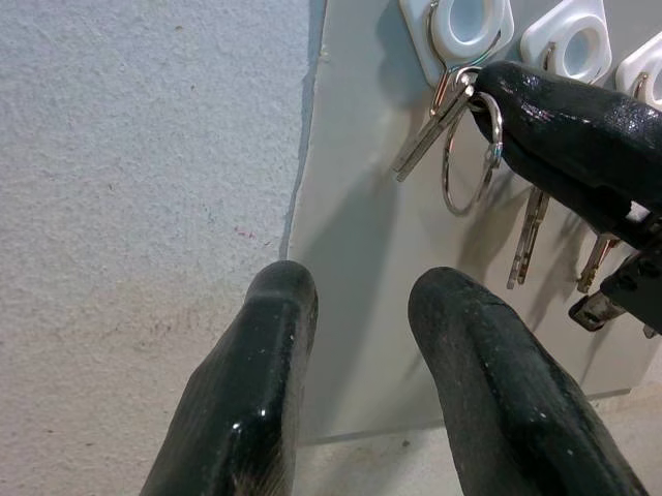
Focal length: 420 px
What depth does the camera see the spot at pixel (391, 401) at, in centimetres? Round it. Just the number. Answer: 23
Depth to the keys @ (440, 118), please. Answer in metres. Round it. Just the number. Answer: 0.17
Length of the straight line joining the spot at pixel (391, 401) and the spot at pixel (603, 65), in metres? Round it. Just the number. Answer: 0.20
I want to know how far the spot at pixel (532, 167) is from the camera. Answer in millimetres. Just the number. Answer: 143
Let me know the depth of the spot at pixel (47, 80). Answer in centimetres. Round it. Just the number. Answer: 13
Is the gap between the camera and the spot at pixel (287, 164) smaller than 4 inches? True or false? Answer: False.
